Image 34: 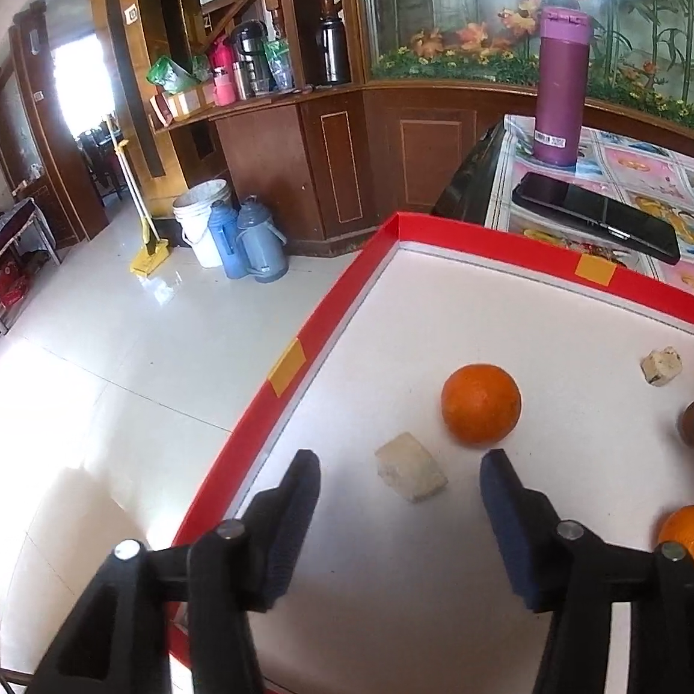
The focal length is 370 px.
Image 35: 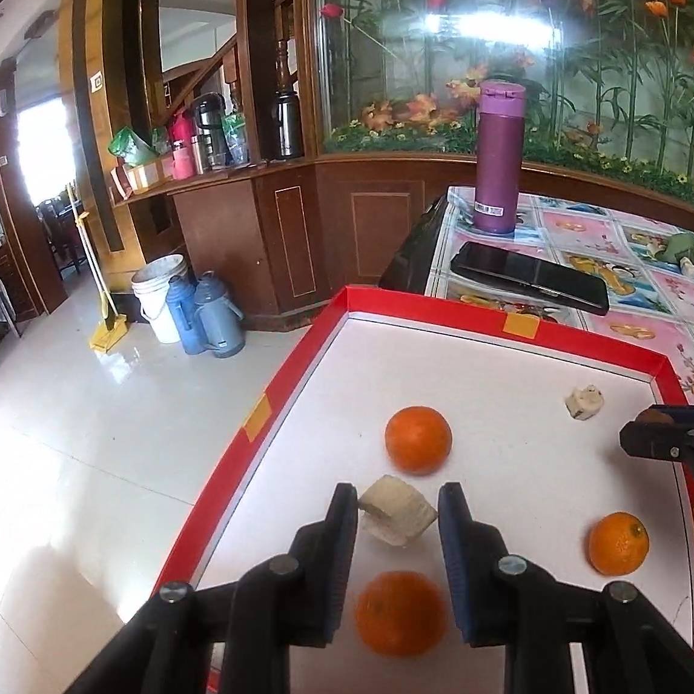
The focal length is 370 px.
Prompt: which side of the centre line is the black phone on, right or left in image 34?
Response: Right.

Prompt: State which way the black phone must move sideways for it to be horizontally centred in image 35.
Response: Left.

